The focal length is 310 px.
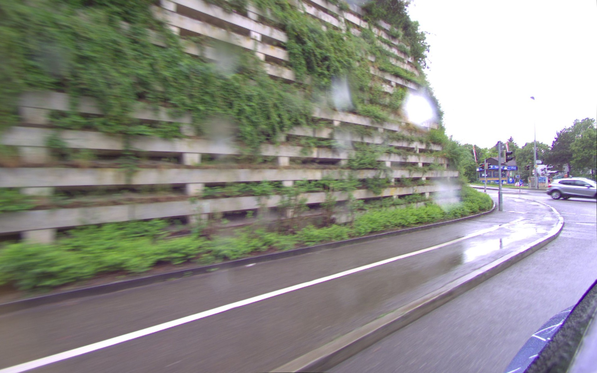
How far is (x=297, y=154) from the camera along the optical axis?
8028mm

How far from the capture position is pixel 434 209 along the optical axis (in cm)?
1074

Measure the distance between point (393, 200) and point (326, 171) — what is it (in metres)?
3.22

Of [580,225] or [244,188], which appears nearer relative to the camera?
[244,188]

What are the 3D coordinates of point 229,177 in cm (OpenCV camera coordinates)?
(-137, -11, 650)

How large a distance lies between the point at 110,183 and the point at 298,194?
3531mm

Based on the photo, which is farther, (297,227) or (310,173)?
(310,173)

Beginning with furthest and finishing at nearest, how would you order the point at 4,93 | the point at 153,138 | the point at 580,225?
the point at 580,225
the point at 153,138
the point at 4,93

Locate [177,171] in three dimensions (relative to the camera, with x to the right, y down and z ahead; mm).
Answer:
(-2216, -215, 5846)

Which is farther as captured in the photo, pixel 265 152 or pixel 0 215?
pixel 265 152

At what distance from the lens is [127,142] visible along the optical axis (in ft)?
17.7

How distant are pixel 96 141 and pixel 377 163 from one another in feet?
27.6

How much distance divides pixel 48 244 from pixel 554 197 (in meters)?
29.4

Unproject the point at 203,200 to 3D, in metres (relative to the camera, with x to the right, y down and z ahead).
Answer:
(-1.79, 0.33, 6.04)

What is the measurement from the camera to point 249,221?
22.2 ft

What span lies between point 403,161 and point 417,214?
254 cm

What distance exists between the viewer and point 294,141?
26.0 feet

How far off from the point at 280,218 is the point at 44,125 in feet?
15.2

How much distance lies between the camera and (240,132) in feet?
22.4

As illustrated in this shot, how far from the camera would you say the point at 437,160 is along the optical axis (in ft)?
43.9

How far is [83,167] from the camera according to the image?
15.8ft

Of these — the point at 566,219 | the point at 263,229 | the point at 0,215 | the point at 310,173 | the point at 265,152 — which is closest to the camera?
the point at 0,215

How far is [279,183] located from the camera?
7.66m
